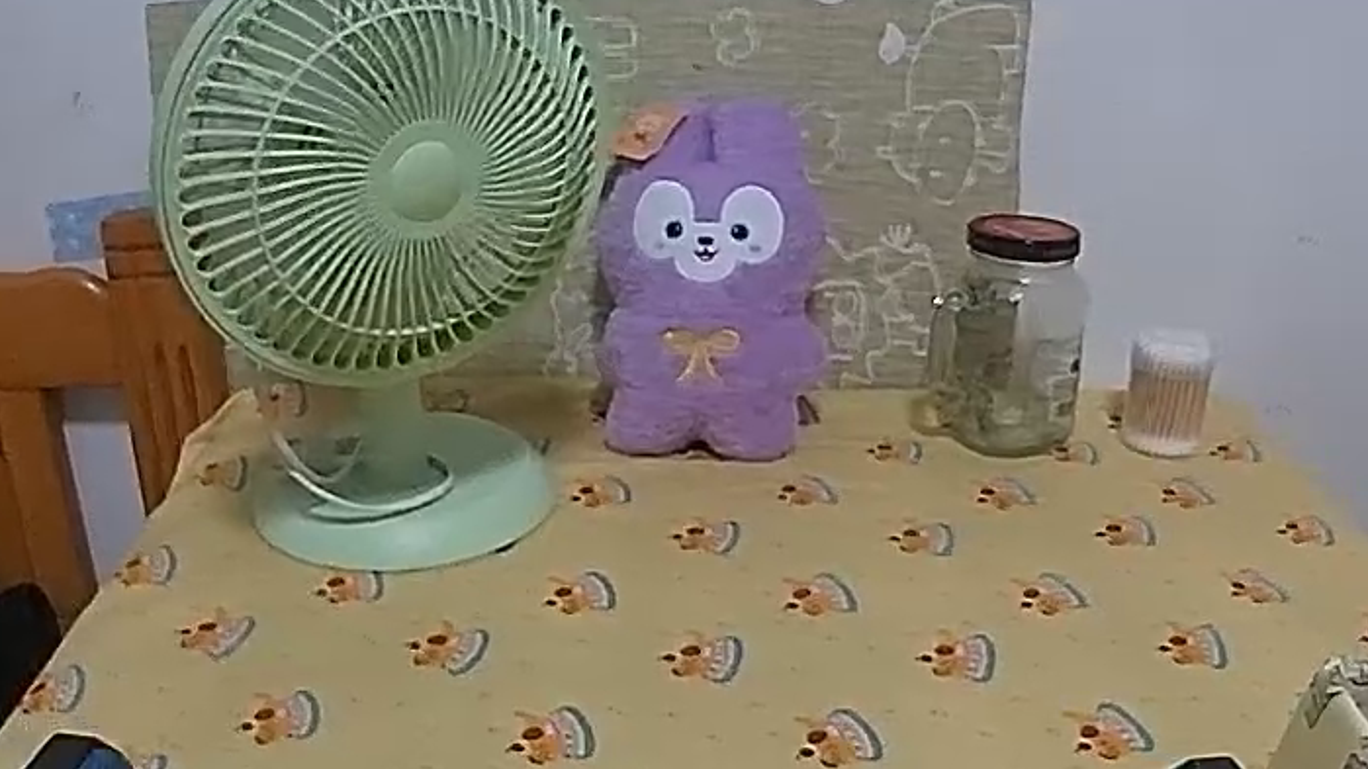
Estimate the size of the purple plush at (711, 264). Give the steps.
Real size: about 22.0 cm
Opposite edges: (709, 102), (714, 451)
Size in the image = sqrt((714 - 709)^2 + (451 - 102)^2) = 349 px
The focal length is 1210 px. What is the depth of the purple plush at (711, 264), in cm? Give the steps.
Depth = focal length * real size / size in the image = 1210 * 22.0 / 349 = 76.3 cm
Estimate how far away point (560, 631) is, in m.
0.561
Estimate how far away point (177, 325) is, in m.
0.787
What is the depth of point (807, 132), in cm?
77.9
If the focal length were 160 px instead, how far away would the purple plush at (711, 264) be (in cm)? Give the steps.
Depth = focal length * real size / size in the image = 160 * 22.0 / 349 = 10.1 cm
